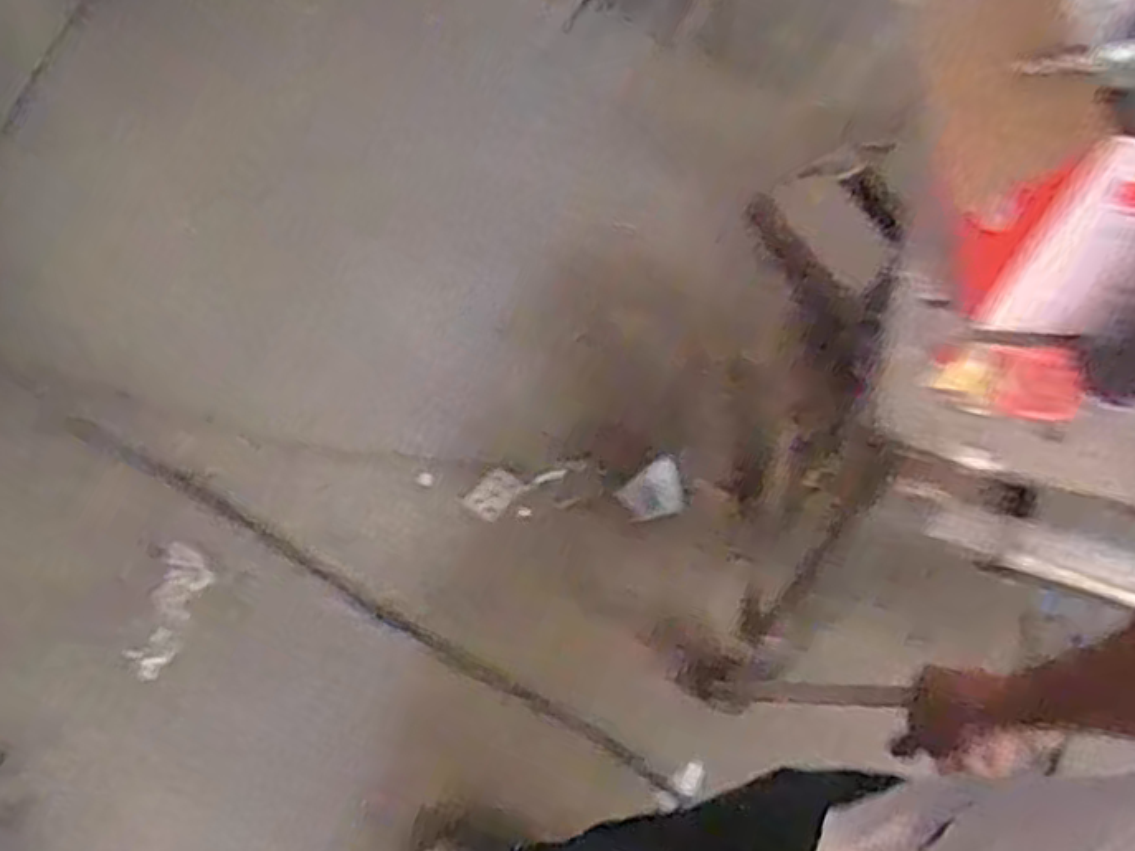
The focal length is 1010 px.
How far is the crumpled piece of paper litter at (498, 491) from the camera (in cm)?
170.2
